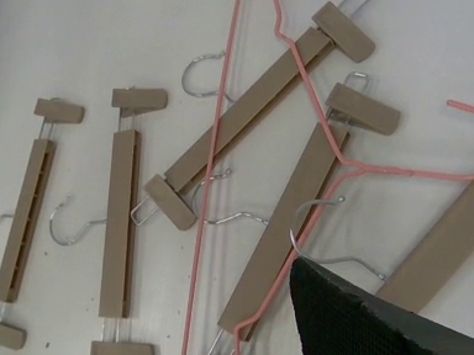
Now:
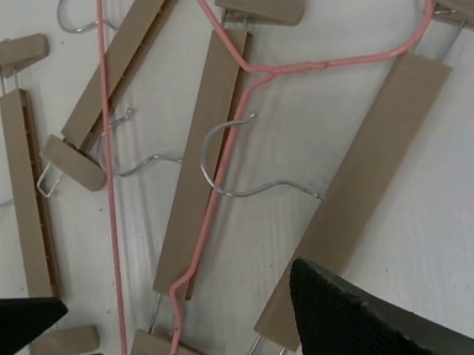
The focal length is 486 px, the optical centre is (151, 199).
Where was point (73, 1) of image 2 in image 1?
[199, 70]
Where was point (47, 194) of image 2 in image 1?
[138, 222]
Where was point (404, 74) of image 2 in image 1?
out of view
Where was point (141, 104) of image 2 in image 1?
[240, 167]
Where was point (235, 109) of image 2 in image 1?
[324, 190]
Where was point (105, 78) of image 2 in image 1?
[215, 138]
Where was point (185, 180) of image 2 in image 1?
[268, 239]
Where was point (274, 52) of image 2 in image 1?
[367, 153]
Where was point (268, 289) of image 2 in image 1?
hidden
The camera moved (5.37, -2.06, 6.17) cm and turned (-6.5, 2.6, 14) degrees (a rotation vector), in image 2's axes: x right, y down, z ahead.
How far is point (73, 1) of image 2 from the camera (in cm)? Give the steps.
Match in image 1: (199, 70)
Lens distortion: small
Without the rotation = (199, 70) rotated by (6.5, -2.6, -14) degrees = (138, 4)
Parallax in x = 138 - 73 = 65 px
Pixels from centre = 138 - 151 = -13 px
Depth = (focal length × move right - pixels from centre × move ahead) / parallax = (486 × 5.37 - (-13) × 6.17) / 65 = (2609.82 - (-80.21)) / 65 = 2690.03 / 65 = 41.4 cm
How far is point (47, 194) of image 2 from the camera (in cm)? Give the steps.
Match in image 1: (138, 222)
Lens distortion: small
Without the rotation = (138, 222) rotated by (6.5, -2.6, -14) degrees = (115, 172)
Parallax in x = 115 - 47 = 68 px
Pixels from centre = 115 - 151 = -36 px
Depth = (focal length × move right - pixels from centre × move ahead) / parallax = (486 × 5.37 - (-36) × 6.17) / 68 = (2609.82 - (-222.12)) / 68 = 2831.94 / 68 = 41.6 cm
